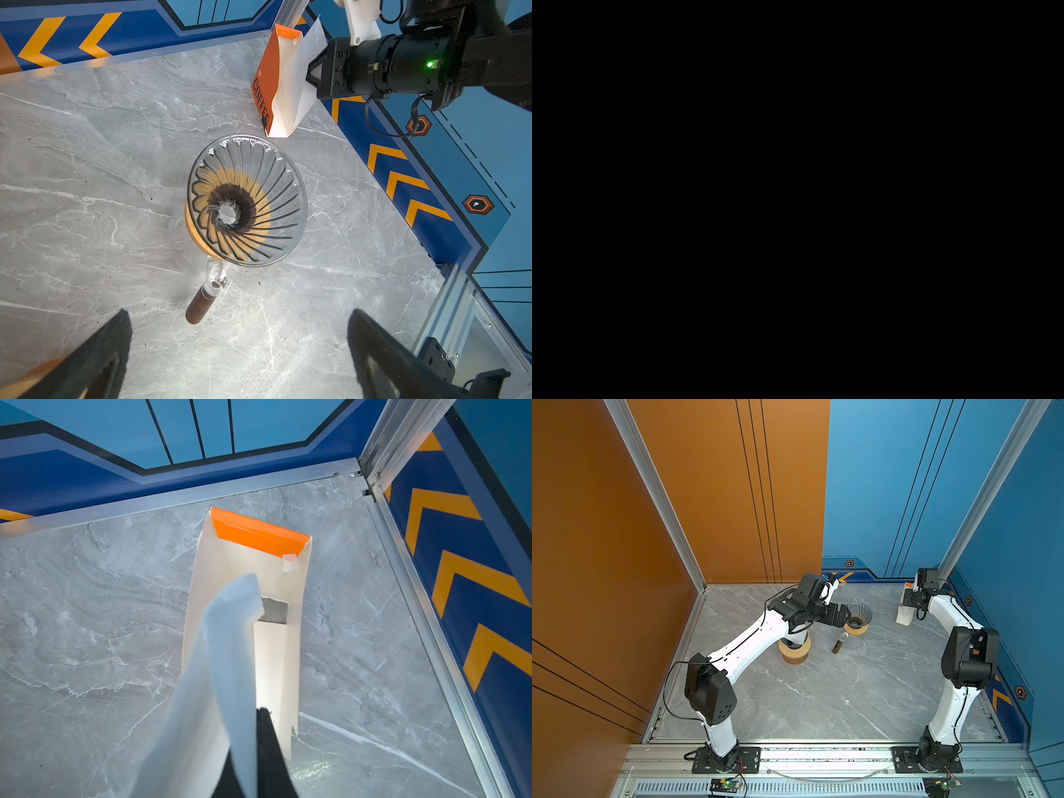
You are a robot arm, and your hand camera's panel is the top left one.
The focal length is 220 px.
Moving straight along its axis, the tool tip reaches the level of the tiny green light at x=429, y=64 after 18 cm.
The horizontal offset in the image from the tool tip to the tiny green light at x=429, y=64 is 19 cm right.
